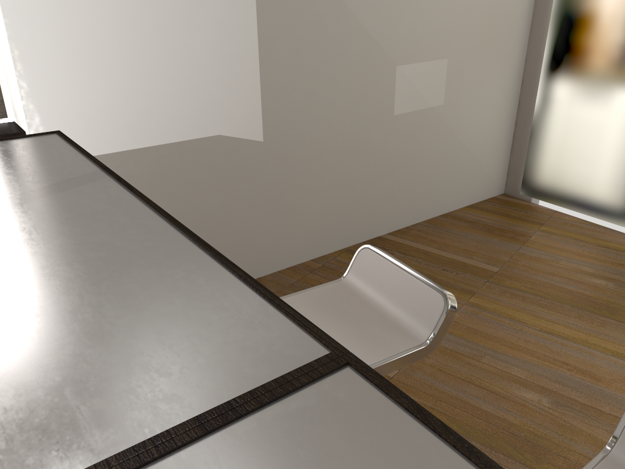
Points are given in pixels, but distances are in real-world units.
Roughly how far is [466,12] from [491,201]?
1492 millimetres

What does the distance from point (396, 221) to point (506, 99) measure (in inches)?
51.4

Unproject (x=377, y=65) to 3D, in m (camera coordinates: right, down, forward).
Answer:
(0.38, -0.99, 3.18)

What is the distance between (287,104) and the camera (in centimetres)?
289

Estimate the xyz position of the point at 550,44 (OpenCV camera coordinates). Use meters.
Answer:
(1.69, -1.35, 3.83)

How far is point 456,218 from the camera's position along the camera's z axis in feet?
13.1

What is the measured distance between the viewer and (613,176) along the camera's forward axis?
3712 mm

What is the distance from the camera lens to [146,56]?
2.37 metres

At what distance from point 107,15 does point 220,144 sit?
0.77m

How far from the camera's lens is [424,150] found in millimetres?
3694

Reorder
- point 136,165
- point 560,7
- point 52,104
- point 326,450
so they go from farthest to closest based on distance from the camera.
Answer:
point 560,7
point 136,165
point 52,104
point 326,450

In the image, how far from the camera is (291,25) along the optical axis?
2.75m

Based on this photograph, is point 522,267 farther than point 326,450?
Yes

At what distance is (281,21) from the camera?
8.87 ft

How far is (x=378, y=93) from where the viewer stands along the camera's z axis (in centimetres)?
326

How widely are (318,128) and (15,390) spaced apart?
258 centimetres

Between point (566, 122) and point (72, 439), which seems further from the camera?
point (566, 122)

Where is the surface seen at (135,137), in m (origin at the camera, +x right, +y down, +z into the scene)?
(-0.80, -0.44, 2.46)

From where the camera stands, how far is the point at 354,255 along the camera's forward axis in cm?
167

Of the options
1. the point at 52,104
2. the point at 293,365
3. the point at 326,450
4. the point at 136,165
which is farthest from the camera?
the point at 136,165

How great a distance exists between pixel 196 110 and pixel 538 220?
8.68 ft

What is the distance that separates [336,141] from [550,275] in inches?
59.0

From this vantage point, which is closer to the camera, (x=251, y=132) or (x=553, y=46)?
(x=251, y=132)
